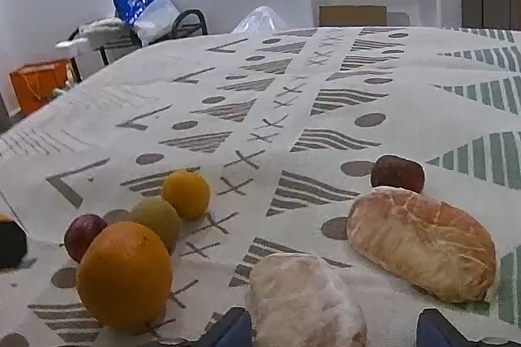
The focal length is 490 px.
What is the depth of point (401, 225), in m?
0.20
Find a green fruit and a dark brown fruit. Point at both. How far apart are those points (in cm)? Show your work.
Green fruit: at (152, 212), depth ≈ 21.5 cm
Dark brown fruit: at (391, 170), depth ≈ 22.6 cm
Difference across the image ≈ 11.2 cm
Depth difference = 22.6 − 21.5 = 1.1 cm
Total distance = √(difference across the image² + depth difference²) = √(11.2² + 1.1²) = 11.3 cm
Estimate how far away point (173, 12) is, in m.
1.78
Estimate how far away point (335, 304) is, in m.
0.14
